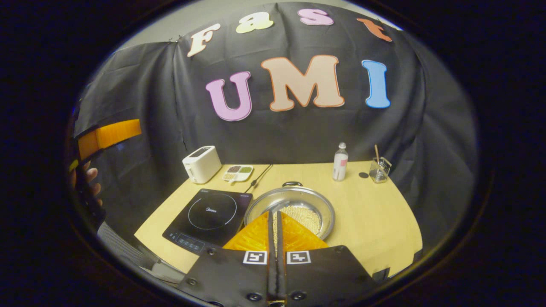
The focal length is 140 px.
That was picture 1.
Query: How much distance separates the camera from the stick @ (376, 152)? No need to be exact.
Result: 547 mm
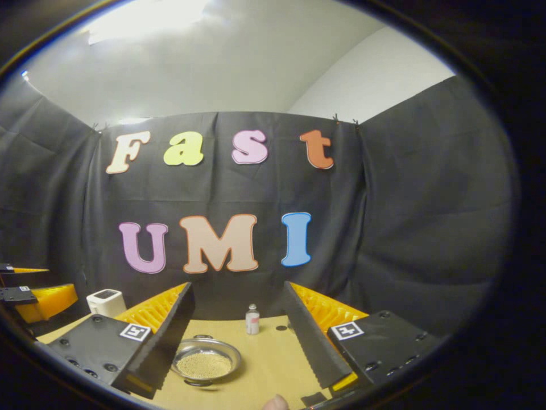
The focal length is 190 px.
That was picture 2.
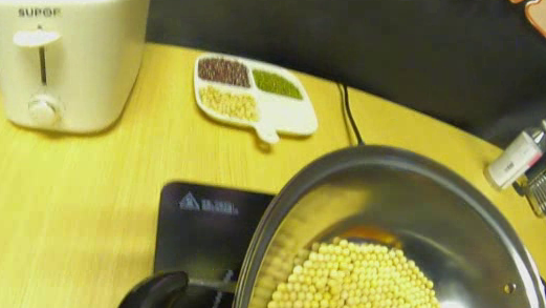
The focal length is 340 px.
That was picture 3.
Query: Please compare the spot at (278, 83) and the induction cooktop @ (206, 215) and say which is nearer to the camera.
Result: The induction cooktop @ (206, 215)
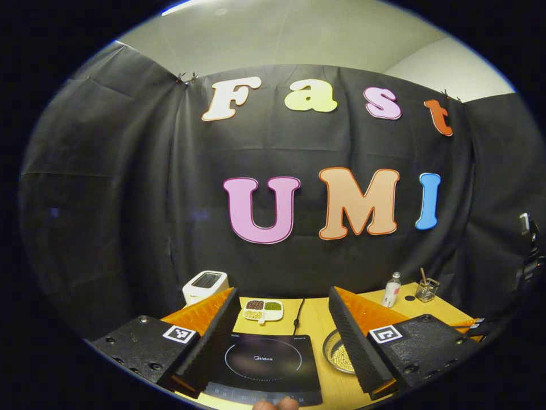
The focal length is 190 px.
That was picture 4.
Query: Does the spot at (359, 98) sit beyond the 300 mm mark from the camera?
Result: Yes
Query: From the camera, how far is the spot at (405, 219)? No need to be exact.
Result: 613 mm
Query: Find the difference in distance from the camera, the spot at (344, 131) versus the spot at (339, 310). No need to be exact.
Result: 529 mm
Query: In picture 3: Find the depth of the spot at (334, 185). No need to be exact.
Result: 197 mm
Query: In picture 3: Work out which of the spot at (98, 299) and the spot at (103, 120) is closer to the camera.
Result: The spot at (98, 299)
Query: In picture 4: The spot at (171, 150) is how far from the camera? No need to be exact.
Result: 766 mm
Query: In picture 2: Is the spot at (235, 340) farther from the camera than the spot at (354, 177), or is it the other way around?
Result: The spot at (354, 177)
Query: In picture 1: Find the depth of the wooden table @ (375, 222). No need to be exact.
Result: 331 mm
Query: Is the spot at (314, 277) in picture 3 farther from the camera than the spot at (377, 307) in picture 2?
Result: No
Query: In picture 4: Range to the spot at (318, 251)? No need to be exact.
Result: 682 mm
